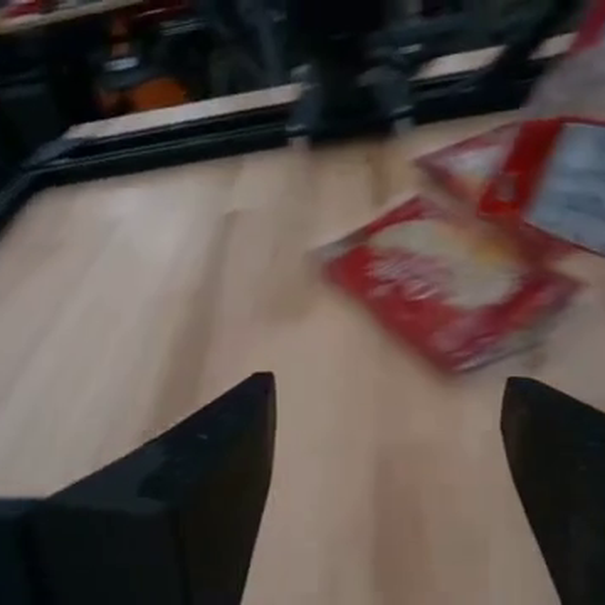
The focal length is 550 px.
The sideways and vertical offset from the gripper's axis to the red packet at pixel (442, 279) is 5 centimetres right and 5 centimetres down.
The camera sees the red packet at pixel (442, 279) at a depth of 36 centimetres.
